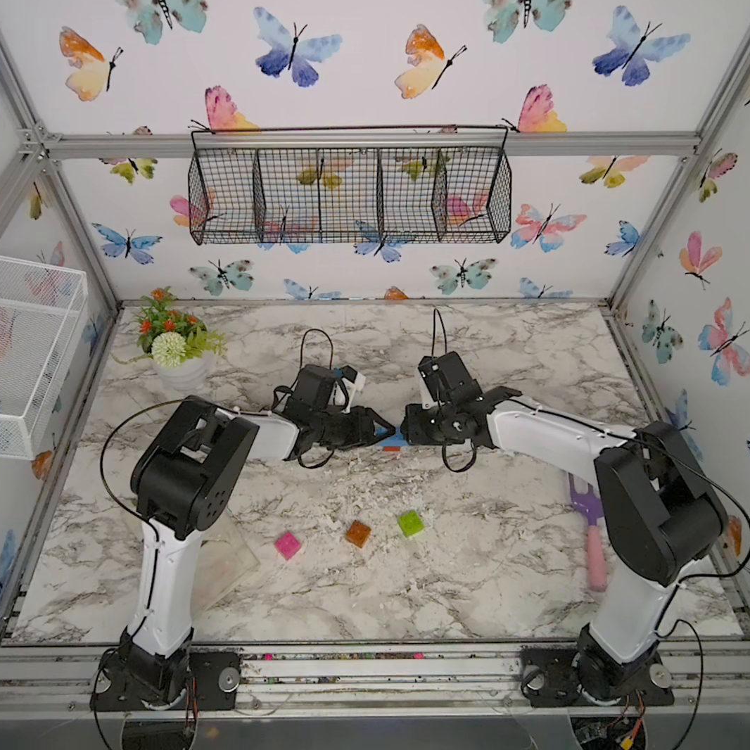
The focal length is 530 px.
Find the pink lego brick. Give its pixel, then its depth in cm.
(288, 545), 86.3 cm
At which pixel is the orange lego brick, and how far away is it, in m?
(357, 533), 0.875 m
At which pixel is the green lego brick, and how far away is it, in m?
(411, 524), 0.891 m
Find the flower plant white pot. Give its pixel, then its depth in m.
(179, 344), 0.939 m
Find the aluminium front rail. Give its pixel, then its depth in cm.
(716, 682), 76.1 cm
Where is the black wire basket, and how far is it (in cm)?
(347, 183), 99.1 cm
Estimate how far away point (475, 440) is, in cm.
71.3
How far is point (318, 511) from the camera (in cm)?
92.0
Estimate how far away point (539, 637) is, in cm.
79.9
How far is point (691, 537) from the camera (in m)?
0.495
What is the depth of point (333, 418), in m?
0.897
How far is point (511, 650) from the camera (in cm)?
78.7
